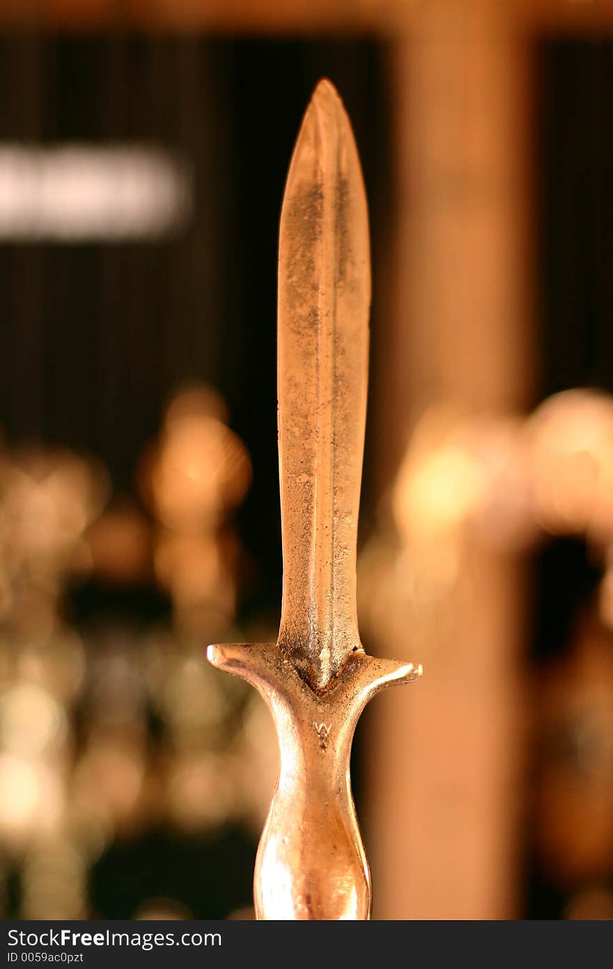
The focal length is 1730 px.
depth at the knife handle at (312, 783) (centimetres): 48.2
